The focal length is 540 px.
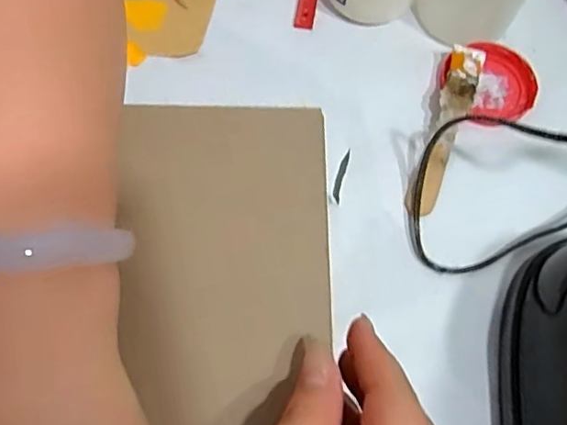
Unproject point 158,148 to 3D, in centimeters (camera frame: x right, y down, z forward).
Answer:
(-6.2, -3.2, 26.4)

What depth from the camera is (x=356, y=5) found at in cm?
42.0

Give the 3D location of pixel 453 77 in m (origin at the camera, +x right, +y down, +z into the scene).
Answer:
(0.128, -0.102, 0.403)

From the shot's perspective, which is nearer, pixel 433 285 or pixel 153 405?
pixel 153 405

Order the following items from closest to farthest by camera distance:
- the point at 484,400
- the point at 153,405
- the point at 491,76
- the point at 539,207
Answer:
1. the point at 153,405
2. the point at 484,400
3. the point at 539,207
4. the point at 491,76

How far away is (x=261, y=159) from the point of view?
26.7 cm

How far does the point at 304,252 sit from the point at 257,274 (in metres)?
0.024

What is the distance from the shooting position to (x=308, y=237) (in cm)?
25.6

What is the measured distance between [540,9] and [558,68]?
2.14 inches

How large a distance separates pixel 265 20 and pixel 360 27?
0.258ft

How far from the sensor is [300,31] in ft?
1.416

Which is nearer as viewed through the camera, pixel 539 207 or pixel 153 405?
pixel 153 405

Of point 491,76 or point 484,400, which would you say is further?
point 491,76

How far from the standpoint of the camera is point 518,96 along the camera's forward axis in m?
0.421

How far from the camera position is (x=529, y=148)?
40.1 cm

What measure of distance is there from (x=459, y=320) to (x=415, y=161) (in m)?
0.113

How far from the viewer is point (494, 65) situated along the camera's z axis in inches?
16.75

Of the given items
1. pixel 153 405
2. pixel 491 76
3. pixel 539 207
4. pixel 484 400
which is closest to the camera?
pixel 153 405

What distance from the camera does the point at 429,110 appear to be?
1.355ft

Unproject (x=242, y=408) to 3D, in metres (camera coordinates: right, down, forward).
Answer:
(-0.017, 0.078, 0.227)

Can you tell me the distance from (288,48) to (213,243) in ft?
0.758

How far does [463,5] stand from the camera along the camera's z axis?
0.406m

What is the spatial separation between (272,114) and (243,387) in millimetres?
129
